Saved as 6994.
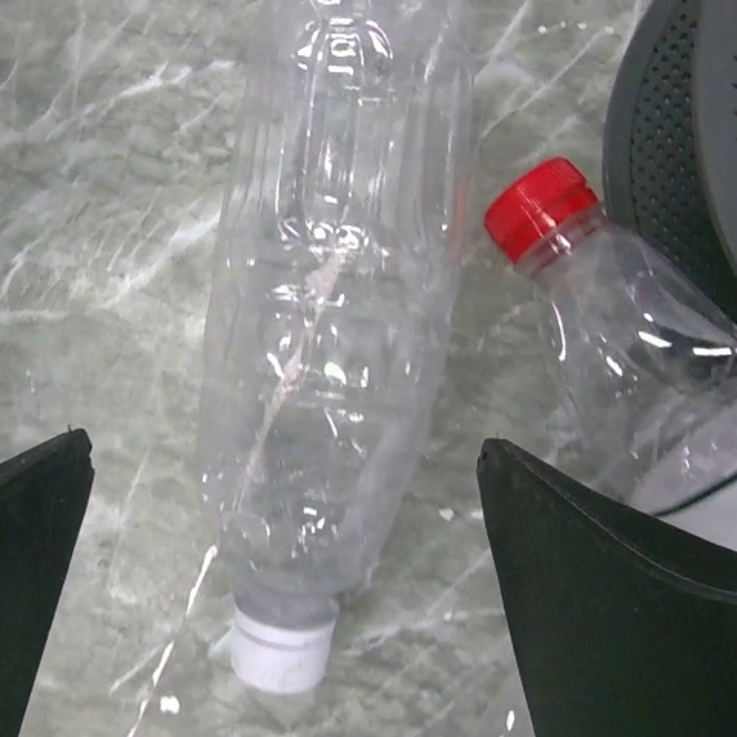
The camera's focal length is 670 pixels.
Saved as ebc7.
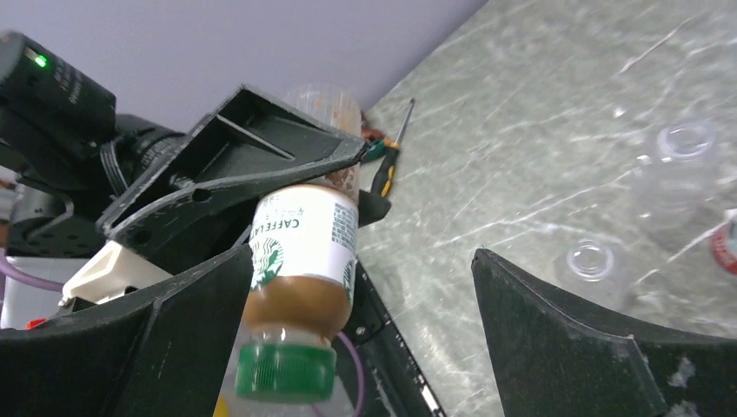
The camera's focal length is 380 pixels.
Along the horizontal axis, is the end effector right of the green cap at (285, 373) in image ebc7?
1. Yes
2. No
1

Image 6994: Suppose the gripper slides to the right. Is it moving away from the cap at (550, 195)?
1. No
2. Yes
1

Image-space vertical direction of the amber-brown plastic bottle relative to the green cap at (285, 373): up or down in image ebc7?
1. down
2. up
2

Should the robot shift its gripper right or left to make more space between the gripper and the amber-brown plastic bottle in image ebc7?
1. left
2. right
2

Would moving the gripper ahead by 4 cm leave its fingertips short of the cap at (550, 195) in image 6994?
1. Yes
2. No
1

